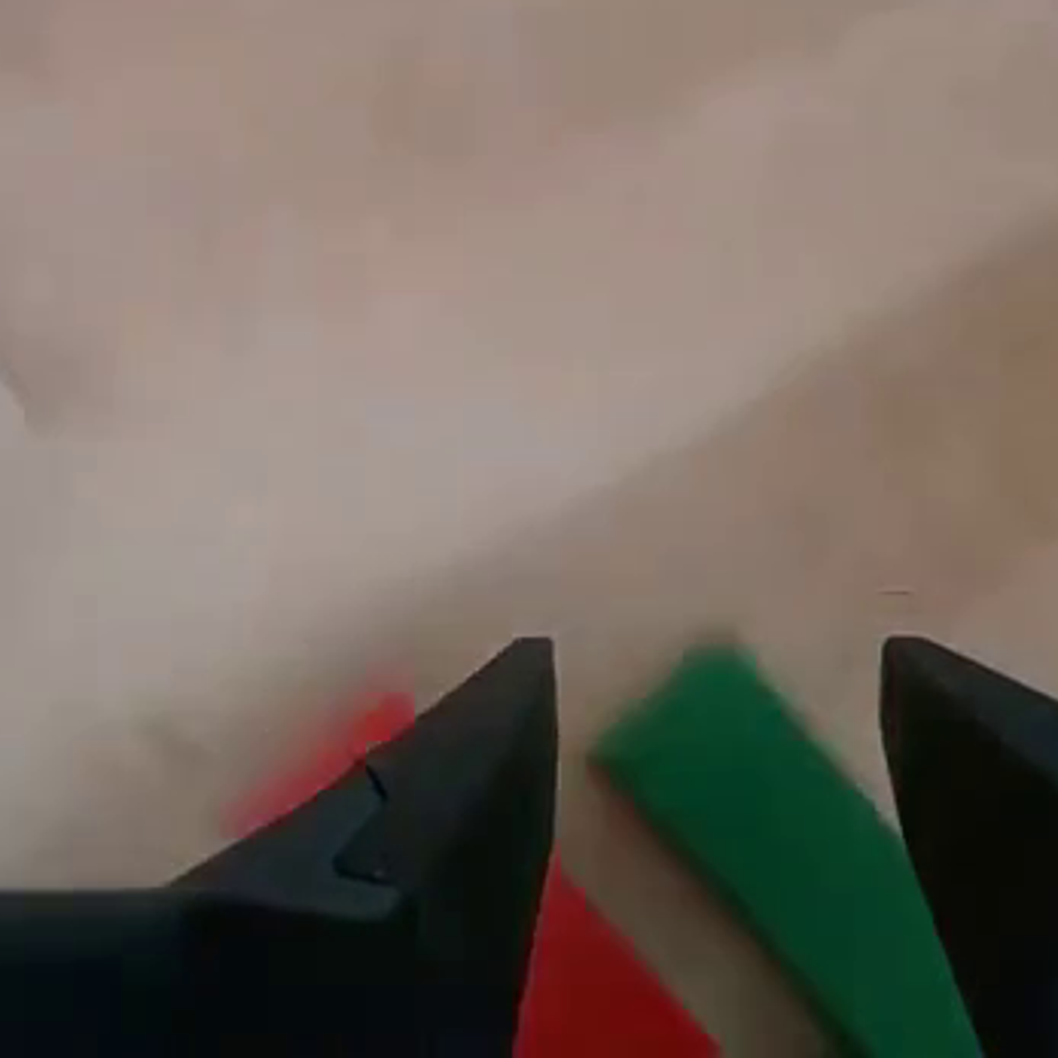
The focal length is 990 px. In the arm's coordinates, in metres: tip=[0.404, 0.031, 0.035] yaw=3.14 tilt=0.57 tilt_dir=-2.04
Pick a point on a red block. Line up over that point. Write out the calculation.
Red block: at (599, 1007)
Spot straight below the gripper: (612, 689)
Offset right in the picture: about -0.002 m
Offset up in the picture: about -0.044 m
Picture right, in the arm's axes = (cos(yaw), sin(yaw)) = (cos(3.14), sin(3.14)) = (-1.000, 0.002)
Picture up, in the arm's axes = (-sin(yaw), cos(yaw)) = (-0.002, -1.000)
Move = offset right * picture right + offset up * picture up = -0.002 * (-1.000, 0.002) + (-0.044) * (-0.002, -1.000) = (0.002, 0.044) m
Target = tip + move = (0.404, 0.031) + (0.002, 0.044) = (0.406, 0.075) m
Length of the move = sqrt(0.002^2 + 0.044^2) = 0.044 m
Lined up before the move (within 0.02 m)? 0.044 >= 0.02, so no
